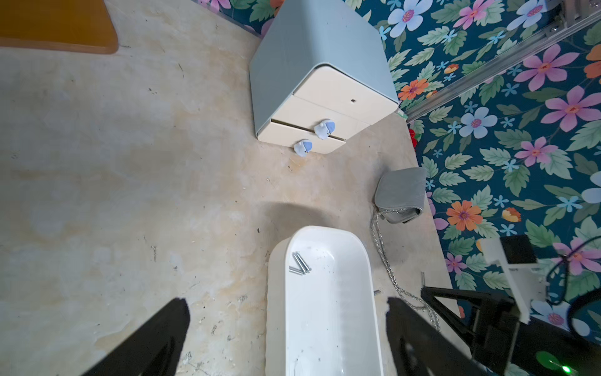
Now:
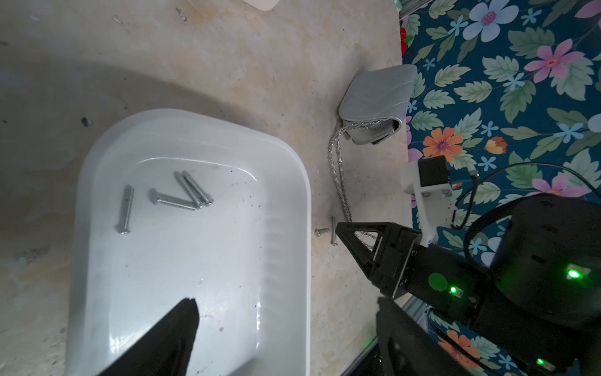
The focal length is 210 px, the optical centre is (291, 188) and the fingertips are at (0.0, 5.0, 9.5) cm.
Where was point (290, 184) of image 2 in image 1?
[354, 258]
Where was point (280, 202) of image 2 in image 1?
[348, 270]
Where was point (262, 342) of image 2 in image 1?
[345, 375]
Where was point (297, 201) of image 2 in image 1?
[361, 270]
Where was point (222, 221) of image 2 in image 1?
[315, 282]
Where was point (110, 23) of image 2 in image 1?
[265, 182]
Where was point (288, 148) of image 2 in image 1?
[355, 237]
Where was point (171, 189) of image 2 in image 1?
[291, 263]
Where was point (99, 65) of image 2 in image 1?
[262, 202]
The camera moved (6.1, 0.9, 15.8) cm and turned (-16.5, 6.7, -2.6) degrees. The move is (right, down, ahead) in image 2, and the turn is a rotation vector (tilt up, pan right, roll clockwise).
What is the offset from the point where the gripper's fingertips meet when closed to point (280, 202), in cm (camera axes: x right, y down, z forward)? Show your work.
Match in image 1: (348, 270)
Lens distortion: small
With the camera's turn undone = (348, 270) rotated by (16.5, -6.7, 2.6) degrees = (317, 206)
Shift in x = 317 - 280 = 37 px
Pixels from centre = 317 - 291 = 26 px
Depth = (focal length × move right - pixels from centre × move ahead) / shift = (210 × 6.1 - 26 × 15.8) / 37 = (1281 - 410.8) / 37 = 870.2 / 37 = 23.5 cm
Right of the camera = (x - centre x) × depth / focal length = (280 - 291) × 23.5 / 210 = -1.2 cm
Down from the camera = (y - centre y) × depth / focal length = (202 - 188) × 23.5 / 210 = 1.6 cm
From the fingertips = (right, down, depth) - fingertips = (-1.2, 1.6, 23.5) - (0.0, 5.0, 9.5) = (-1.2, -3.4, 14.0) cm
Between the fingers? no
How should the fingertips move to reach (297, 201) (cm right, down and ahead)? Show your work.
Match in image 1: (361, 270)
Lens distortion: small
With the camera's turn undone = (361, 270) rotated by (16.5, -6.7, 2.6) degrees = (329, 207)
Shift in x = 329 - 297 = 32 px
Pixels from centre = 329 - 291 = 38 px
Depth = (focal length × move right - pixels from centre × move ahead) / shift = (210 × 6.1 - 38 × 15.8) / 32 = (1281 - 600.4) / 32 = 680.6 / 32 = 21.3 cm
Right of the camera = (x - centre x) × depth / focal length = (297 - 291) × 21.3 / 210 = 0.6 cm
Down from the camera = (y - centre y) × depth / focal length = (201 - 188) × 21.3 / 210 = 1.3 cm
From the fingertips = (right, down, depth) - fingertips = (0.6, 1.3, 21.3) - (0.0, 5.0, 9.5) = (0.6, -3.7, 11.8) cm
Between the fingers? no
